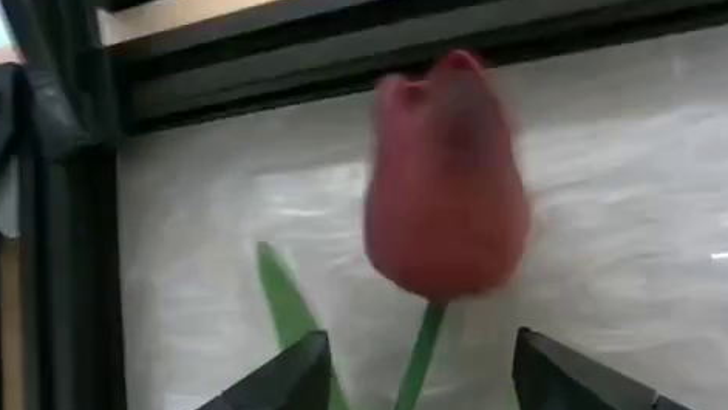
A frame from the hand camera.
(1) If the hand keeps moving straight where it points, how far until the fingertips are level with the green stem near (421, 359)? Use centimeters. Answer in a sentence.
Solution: The along-axis distance from the fingertips to the green stem near (421, 359) works out to 1.3 centimeters.
